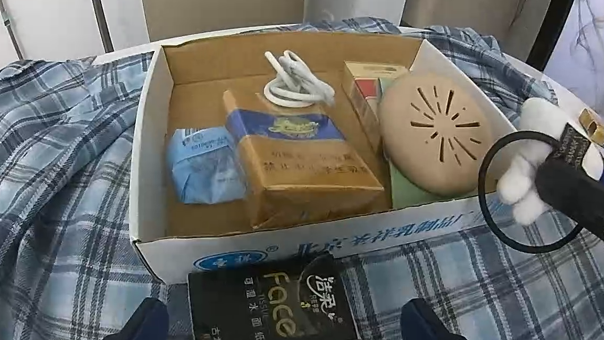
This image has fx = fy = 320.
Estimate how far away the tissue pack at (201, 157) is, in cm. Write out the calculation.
True size ≈ 4.3 cm
Edge pixels: (195, 129), (213, 204)
Apparent size = √((213 - 195)² + (204 - 129)²) = 77 px
Distance from the camera = focal length × true size / apparent size = 320 × 4.3 / 77 = 17.9 cm
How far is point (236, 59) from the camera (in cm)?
24.3
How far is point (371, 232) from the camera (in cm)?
14.3
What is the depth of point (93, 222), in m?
0.165
